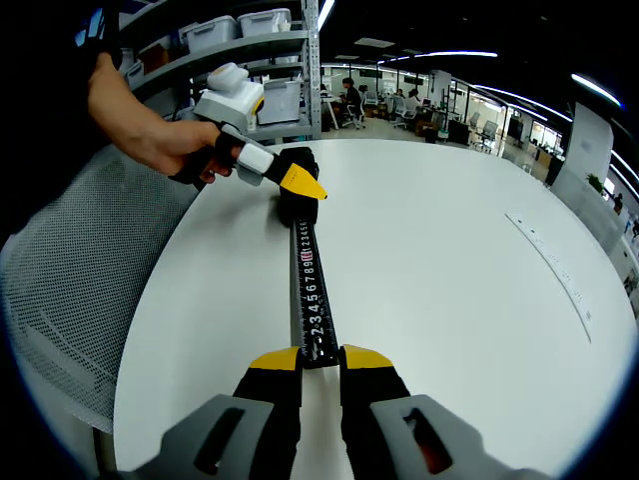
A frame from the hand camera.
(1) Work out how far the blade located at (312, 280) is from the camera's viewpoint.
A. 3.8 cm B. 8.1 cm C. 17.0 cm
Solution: C
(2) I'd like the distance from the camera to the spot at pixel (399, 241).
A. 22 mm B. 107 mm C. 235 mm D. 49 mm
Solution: C
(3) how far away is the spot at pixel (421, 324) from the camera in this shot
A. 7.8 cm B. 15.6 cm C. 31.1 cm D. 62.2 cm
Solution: B
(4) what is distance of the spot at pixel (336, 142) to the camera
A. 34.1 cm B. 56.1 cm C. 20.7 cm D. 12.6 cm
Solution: B
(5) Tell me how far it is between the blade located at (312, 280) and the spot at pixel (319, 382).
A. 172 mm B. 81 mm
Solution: B
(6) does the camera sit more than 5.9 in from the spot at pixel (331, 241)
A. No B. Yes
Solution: B
